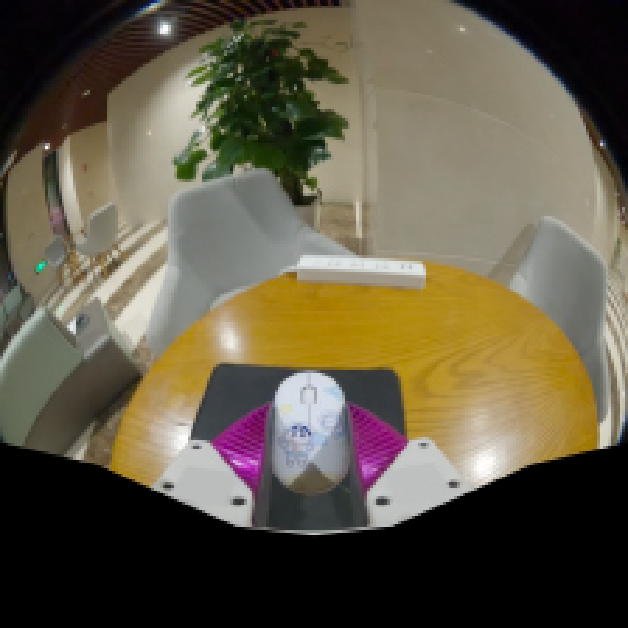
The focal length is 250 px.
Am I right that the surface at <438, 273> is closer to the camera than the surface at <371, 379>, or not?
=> No
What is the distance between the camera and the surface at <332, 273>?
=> Around 442 millimeters
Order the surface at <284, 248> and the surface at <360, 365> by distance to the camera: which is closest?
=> The surface at <360, 365>
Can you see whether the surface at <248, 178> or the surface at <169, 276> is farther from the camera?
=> The surface at <248, 178>
